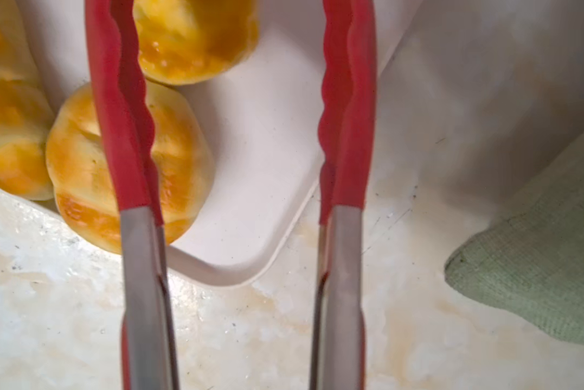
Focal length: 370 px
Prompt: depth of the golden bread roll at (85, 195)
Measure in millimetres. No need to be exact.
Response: About 159 mm.

